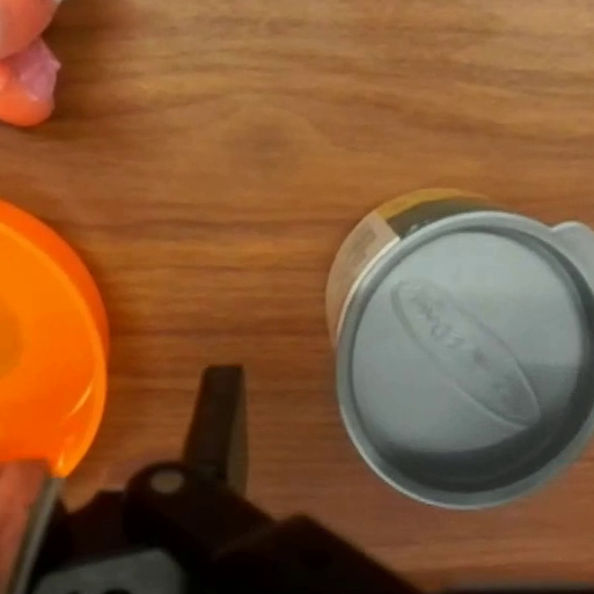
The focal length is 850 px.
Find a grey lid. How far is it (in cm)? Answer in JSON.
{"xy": [479, 341], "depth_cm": 19.9}
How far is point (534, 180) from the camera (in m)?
0.248
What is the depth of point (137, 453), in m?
0.263
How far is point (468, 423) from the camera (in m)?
0.203
